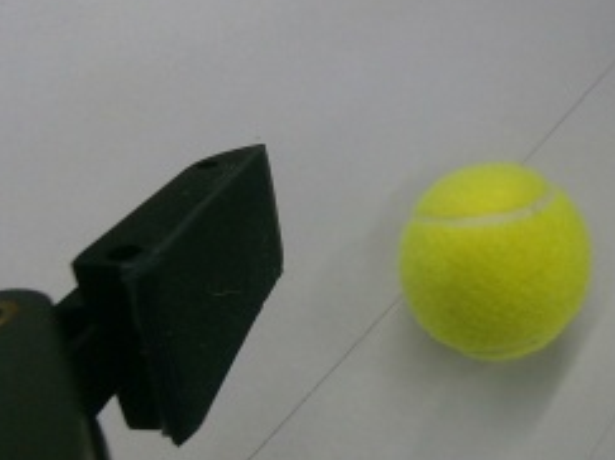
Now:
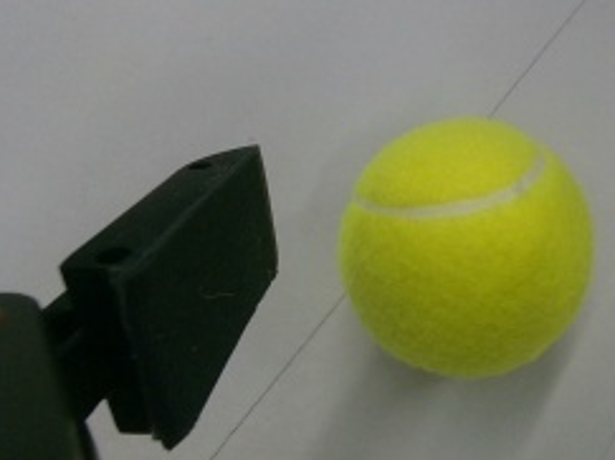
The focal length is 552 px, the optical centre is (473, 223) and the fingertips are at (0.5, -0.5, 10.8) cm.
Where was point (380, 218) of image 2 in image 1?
[434, 226]
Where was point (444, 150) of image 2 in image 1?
[481, 180]
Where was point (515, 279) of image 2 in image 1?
[529, 271]
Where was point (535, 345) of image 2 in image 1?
[544, 326]
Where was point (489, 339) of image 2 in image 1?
[509, 318]
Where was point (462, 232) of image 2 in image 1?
[492, 235]
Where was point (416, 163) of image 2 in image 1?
[461, 187]
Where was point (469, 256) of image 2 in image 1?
[497, 252]
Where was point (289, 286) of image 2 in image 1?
[352, 291]
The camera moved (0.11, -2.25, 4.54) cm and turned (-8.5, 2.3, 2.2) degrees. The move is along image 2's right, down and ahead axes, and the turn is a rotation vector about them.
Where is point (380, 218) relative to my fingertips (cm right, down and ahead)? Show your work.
Same point in image 1: (434, 226)
Lens distortion: small
With the camera's turn undone = (434, 226) rotated by (8.5, -2.3, -2.2) degrees = (410, 145)
Disparity in y = 145 - 218 = -73 px
Pixels from centre = 145 - 223 = -78 px
Depth = (focal length * move down - pixels from centre * move ahead) / disparity = (552 * (-2.25) - (-78) * 4.54) / (-73) = (-1242 - (-354.12)) / (-73) = -887.88 / (-73) = 12.2 cm
Right of the camera = (x - centre x) * depth / focal length = (380 - 473) * 12.2 / 552 = -2.1 cm
Down from the camera = (y - centre y) * depth / focal length = (218 - 223) * 12.2 / 552 = -0.1 cm
Offset = (right, down, depth) - fingertips = (-2.1, -0.1, 12.2) - (0.5, -0.5, 10.8) = (-2.6, 0.4, 1.4) cm
Would the fingertips close on that exact spot? maybe
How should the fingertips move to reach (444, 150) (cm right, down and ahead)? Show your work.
Same point in image 1: (481, 180)
Lens distortion: small
With the camera's turn undone = (481, 180) rotated by (8.5, -2.3, -2.2) degrees = (455, 96)
Disparity in y = 96 - 150 = -54 px
Pixels from centre = 96 - 223 = -127 px
Depth = (focal length * move down - pixels from centre * move ahead) / disparity = (552 * (-2.25) - (-127) * 4.54) / (-54) = (-1242 - (-576.58)) / (-54) = -665.42 / (-54) = 12.3 cm
Right of the camera = (x - centre x) * depth / focal length = (444 - 473) * 12.3 / 552 = -0.6 cm
Down from the camera = (y - centre y) * depth / focal length = (150 - 223) * 12.3 / 552 = -1.6 cm
Offset = (right, down, depth) - fingertips = (-0.6, -1.6, 12.3) - (0.5, -0.5, 10.8) = (-1.1, -1.1, 1.5) cm
Would the fingertips close on that exact spot? no
